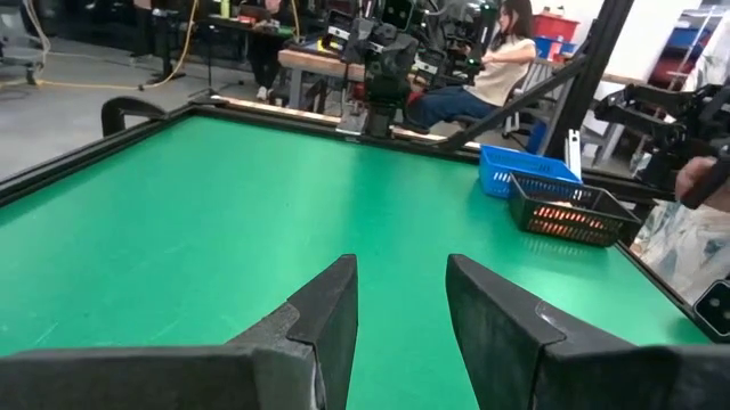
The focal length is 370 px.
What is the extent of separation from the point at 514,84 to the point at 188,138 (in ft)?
6.096

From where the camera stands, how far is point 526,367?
0.205 ft

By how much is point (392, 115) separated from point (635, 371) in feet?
2.334

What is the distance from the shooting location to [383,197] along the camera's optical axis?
530mm

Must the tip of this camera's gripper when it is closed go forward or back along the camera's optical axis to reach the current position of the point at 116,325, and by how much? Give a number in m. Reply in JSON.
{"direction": "forward", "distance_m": 0.146}

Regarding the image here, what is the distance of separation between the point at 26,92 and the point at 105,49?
1647 mm

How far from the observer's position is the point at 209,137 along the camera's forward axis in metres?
0.610

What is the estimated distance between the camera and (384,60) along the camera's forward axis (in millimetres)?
532

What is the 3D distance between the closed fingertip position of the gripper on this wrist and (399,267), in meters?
0.278

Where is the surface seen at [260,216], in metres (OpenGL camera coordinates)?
(-0.122, -0.008, -0.418)

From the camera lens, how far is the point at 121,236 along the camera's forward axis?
34.0 cm

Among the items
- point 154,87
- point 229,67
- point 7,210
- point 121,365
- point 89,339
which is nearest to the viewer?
point 121,365

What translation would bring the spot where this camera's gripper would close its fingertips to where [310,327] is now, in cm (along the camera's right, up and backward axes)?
(-2.0, -0.2, 4.5)

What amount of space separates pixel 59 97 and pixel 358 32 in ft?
10.236

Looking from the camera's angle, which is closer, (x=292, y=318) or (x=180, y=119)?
(x=292, y=318)

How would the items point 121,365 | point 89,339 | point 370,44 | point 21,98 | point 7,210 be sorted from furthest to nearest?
point 21,98, point 370,44, point 7,210, point 89,339, point 121,365

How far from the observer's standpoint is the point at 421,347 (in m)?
0.291

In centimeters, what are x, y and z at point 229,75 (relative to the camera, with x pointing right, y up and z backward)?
(-138.8, 134.9, -368.9)

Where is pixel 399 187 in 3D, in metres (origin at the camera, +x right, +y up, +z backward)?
(0.049, 0.035, -0.572)

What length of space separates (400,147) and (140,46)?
4122 mm

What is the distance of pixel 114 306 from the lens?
0.883ft

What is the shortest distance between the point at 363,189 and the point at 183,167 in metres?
0.246

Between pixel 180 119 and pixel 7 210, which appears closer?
pixel 7 210

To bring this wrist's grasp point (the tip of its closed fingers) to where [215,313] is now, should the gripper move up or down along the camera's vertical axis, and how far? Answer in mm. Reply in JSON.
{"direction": "down", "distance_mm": 61}

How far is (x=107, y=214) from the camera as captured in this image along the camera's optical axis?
14.39 inches

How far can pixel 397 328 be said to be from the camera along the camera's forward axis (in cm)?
30.6

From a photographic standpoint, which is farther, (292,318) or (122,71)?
(122,71)
